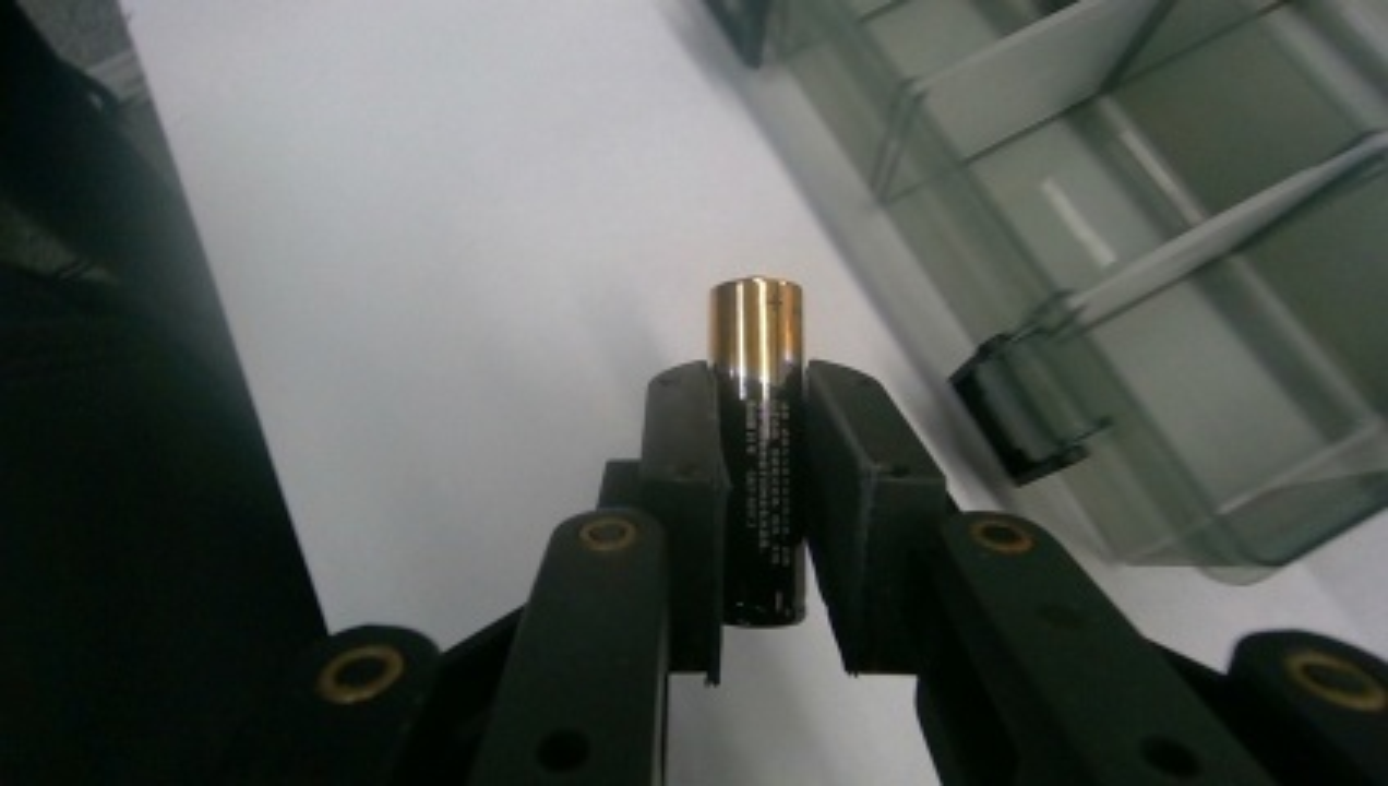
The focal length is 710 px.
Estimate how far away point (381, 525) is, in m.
0.16
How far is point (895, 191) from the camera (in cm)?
15.3
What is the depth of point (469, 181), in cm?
18.1
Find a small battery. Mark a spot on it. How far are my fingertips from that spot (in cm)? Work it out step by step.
Where the fingertips would meet: at (749, 433), depth ≈ 11.2 cm
Small battery: at (754, 450), depth ≈ 9.7 cm
Forward = object depth − fingertip depth = 9.7 − 11.2 = -1.5 cm
Right of the fingertips ≈ 0.0 cm
Down from the fingertips ≈ 0.1 cm
Straight-line distance = √(forward² + right² + down²) = √((-1.5)² + 0.0² + 0.1²) = 1.5 cm
